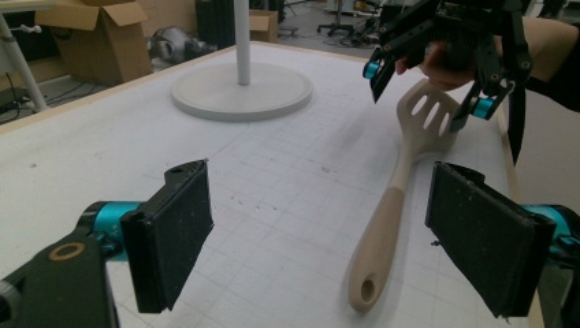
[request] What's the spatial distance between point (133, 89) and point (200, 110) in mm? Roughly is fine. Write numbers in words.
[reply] One hundred fifty-three millimetres.
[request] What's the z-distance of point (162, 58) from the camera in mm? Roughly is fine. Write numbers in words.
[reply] Two thousand three hundred sixty-seven millimetres.
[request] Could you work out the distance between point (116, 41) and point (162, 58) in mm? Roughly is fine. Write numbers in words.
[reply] Four hundred seventy-six millimetres.
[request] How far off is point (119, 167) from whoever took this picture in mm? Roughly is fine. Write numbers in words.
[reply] Two hundred eighty-seven millimetres.
